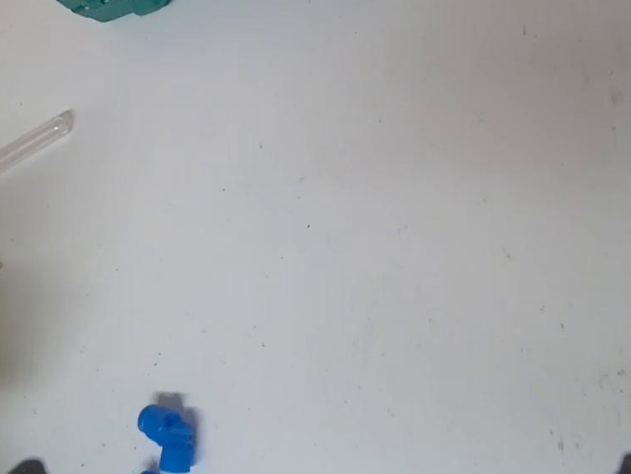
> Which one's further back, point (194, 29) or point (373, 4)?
Point (194, 29)
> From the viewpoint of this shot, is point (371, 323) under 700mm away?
Yes
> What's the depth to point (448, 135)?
259mm
